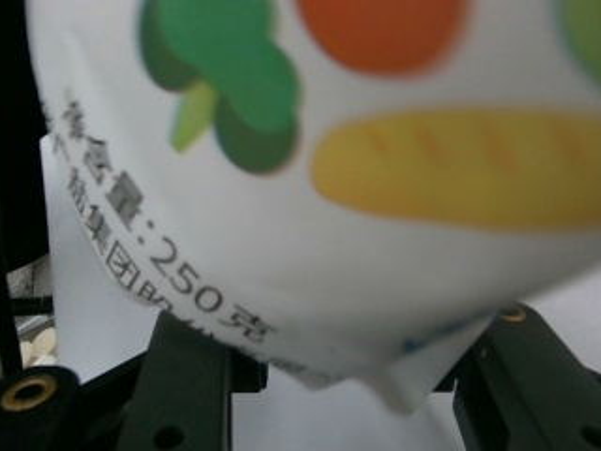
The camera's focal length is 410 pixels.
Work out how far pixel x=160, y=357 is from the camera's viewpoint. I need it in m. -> 0.065 m
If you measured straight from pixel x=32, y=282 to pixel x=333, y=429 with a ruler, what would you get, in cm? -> 139.4 cm
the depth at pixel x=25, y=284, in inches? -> 48.7 in
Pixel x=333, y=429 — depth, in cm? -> 11.9 cm
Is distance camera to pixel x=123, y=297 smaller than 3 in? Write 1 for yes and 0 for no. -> 0
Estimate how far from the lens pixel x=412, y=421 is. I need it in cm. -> 11.3 cm
